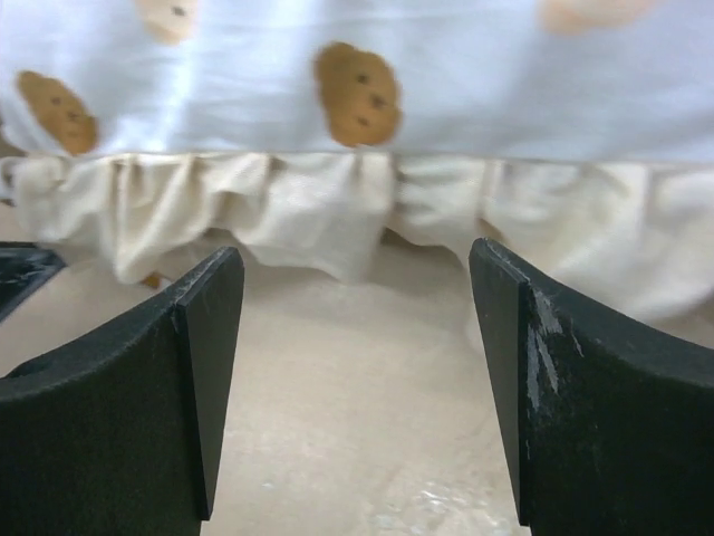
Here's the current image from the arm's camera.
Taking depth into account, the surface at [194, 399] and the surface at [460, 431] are 23.8 cm apart.
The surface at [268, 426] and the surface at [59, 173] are 20.5 cm apart.
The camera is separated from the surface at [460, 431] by 30.1 cm.
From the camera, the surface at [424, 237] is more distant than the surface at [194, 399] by 11.2 cm.
